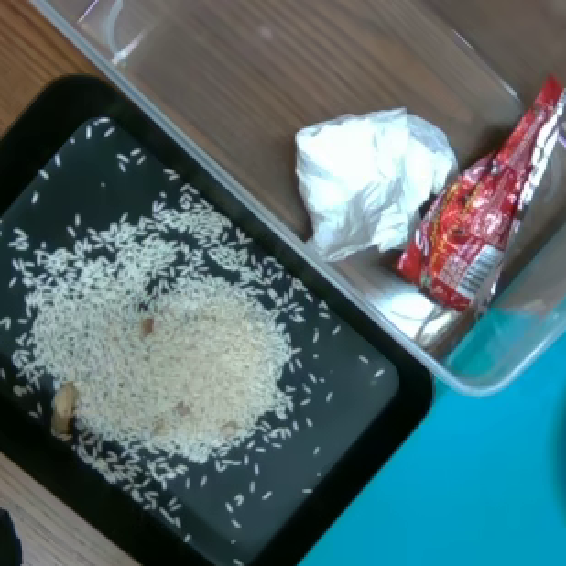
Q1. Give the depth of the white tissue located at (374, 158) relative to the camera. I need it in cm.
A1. 31.0 centimetres

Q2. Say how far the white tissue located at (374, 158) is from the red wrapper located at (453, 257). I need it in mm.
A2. 69 millimetres

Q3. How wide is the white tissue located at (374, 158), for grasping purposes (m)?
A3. 0.086 metres

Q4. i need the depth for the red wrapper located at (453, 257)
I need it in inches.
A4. 12.9 inches

